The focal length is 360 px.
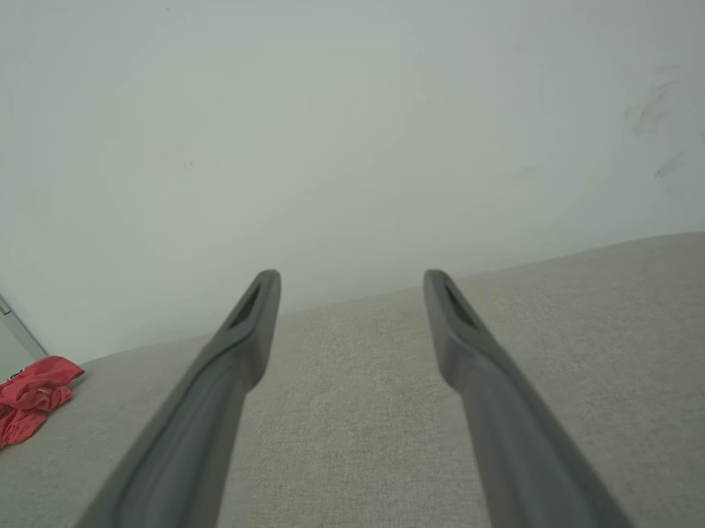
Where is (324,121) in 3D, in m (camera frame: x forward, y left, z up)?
(0.577, 0.046, 0.232)

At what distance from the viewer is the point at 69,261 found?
762 millimetres

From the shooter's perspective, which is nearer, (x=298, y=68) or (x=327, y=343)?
(x=327, y=343)

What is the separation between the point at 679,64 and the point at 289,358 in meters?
0.664

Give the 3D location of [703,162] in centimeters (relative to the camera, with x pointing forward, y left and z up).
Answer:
(52.9, -53.6, 15.5)

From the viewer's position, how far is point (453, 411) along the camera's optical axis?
0.917 feet

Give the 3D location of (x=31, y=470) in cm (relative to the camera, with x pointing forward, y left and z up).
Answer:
(37.6, 35.6, -23.0)

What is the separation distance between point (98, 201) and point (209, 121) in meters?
0.300

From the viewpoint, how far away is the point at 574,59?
0.498m

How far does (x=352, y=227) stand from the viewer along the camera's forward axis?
64.5cm

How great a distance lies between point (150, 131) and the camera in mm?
621

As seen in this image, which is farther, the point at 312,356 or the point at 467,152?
the point at 467,152

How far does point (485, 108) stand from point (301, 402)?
0.487 meters

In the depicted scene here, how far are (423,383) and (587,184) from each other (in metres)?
0.460

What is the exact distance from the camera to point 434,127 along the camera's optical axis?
0.559 metres

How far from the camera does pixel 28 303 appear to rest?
834mm

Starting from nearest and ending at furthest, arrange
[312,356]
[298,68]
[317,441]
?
[317,441], [312,356], [298,68]

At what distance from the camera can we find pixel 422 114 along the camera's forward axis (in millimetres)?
553

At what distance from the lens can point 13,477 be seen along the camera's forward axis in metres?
0.375

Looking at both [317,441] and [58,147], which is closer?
[317,441]

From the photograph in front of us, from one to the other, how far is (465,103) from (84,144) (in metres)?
0.680

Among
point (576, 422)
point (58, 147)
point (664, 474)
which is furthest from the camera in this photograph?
point (58, 147)

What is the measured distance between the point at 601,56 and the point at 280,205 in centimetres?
53.8
